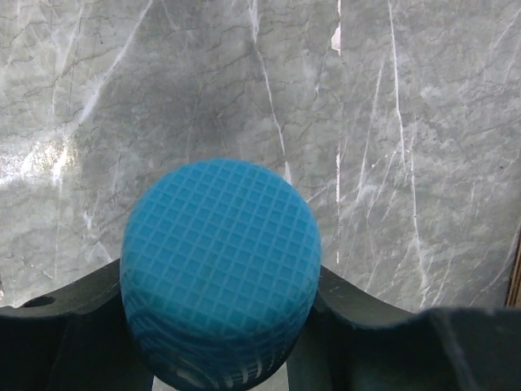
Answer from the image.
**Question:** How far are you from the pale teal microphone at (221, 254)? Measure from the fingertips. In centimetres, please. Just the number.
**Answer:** 6.7

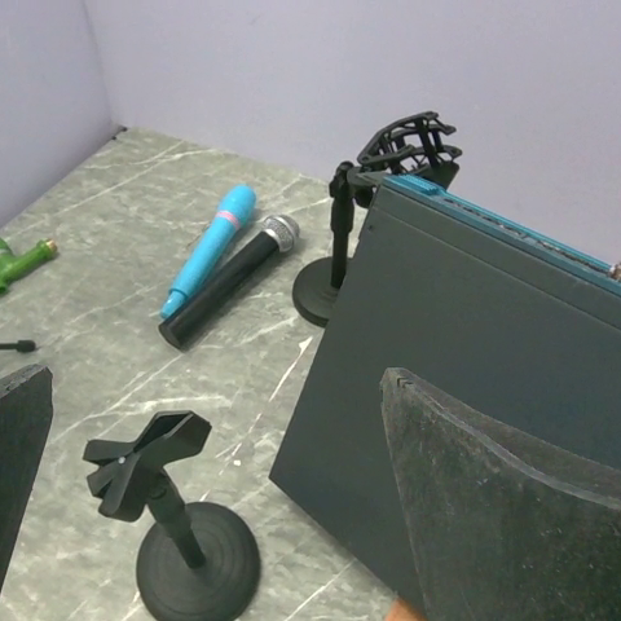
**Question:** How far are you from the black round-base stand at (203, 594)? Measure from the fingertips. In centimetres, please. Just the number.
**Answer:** 39.4

